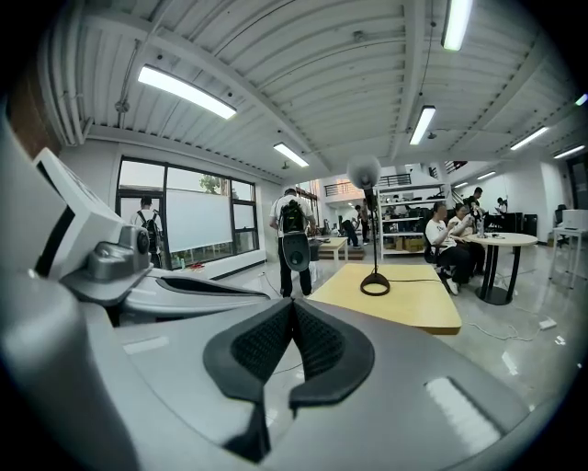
What is the depth value of point (311,112)?
=> 3.49m.
In the actual world, point (286,109) is how far from point (288,109)?
=> 0.06m.
Find the depth of point (265,355).
=> 0.07m.
Estimate the distance that separates point (265,355) and point (222,134).
=> 5.62m.
Say whether point (286,109) is located less than 6m from the camera that shot this.
=> Yes.
Between point (311,112) and point (258,146), how far is it?
=> 2.44m.
